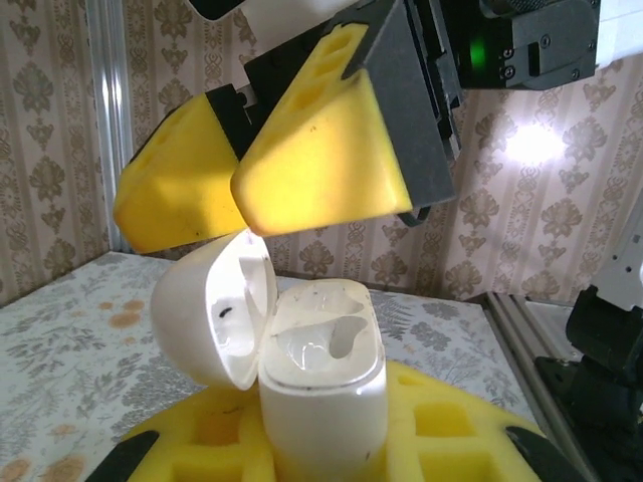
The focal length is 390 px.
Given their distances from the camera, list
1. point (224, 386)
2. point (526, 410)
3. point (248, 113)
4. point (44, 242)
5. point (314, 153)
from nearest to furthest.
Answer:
point (224, 386)
point (314, 153)
point (248, 113)
point (526, 410)
point (44, 242)

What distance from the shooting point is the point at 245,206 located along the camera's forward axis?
83mm

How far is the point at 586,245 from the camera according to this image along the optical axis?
0.69 meters

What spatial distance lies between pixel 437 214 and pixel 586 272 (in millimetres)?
291

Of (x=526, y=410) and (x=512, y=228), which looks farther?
(x=512, y=228)

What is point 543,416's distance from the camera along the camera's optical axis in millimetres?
440

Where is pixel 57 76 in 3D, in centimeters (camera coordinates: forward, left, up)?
(60.7, 41.9, 25.9)

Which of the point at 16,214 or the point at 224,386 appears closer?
the point at 224,386

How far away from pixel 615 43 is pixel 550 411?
0.38 m

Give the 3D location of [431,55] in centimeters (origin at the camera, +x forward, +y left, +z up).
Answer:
(13.2, -3.6, 6.3)

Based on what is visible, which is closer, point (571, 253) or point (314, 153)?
point (314, 153)

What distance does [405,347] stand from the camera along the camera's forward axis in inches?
21.39

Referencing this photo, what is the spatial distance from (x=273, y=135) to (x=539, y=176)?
0.69 metres

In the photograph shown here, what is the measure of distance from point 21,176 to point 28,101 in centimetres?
10.8

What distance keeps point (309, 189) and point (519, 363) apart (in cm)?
55.4

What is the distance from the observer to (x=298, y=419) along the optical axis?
5.4 cm

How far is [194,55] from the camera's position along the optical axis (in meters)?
0.68

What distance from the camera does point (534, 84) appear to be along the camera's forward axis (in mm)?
210

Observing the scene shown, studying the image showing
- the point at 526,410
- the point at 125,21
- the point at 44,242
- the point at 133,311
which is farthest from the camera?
the point at 125,21

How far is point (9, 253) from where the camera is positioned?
0.56 meters

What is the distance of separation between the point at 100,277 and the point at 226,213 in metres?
0.62

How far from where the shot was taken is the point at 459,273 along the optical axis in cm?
73.5

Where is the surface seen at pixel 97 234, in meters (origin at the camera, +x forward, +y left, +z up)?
(0.739, 0.432, 0.014)
